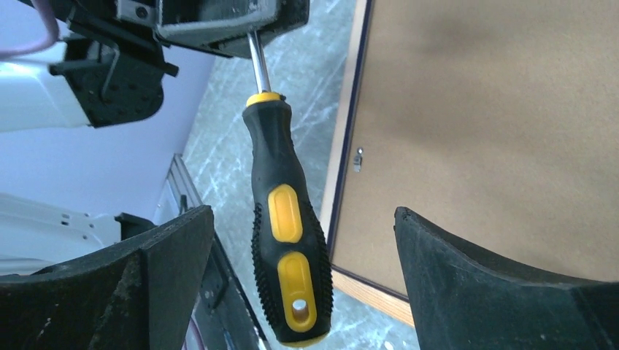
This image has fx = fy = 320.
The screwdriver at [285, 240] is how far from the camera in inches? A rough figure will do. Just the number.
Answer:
5
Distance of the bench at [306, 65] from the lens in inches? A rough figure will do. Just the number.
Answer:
16
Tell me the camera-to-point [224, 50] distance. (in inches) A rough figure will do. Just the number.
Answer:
7
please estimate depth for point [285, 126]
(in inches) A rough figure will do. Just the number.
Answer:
5
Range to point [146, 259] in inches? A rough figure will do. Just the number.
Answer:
4
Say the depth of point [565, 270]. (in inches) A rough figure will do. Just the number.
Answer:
7
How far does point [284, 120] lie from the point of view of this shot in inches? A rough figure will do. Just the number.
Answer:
5
